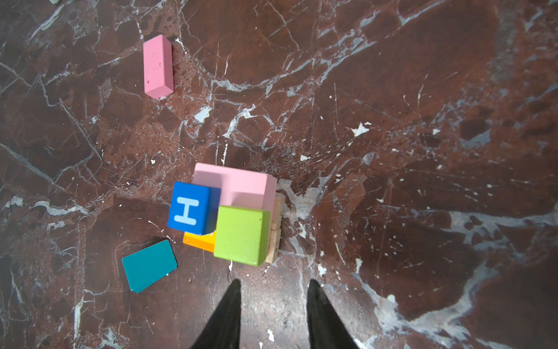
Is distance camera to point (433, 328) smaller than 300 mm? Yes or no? Yes.
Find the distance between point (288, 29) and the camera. 193 mm.
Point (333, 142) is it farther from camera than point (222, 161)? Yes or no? No.
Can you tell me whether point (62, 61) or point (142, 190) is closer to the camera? Point (142, 190).
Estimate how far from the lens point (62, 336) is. 237 mm.
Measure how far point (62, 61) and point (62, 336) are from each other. 361 mm.
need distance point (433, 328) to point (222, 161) 204 mm.
